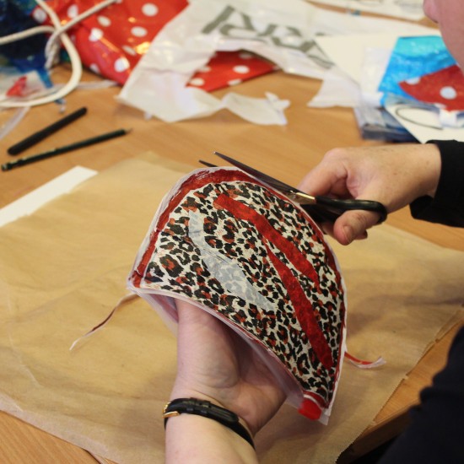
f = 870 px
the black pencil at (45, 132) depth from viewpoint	0.948 m
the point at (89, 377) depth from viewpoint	0.668 m
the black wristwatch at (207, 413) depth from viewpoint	0.581 m
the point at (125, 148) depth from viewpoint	0.941 m
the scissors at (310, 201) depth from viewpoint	0.686 m
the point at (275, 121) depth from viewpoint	1.000 m
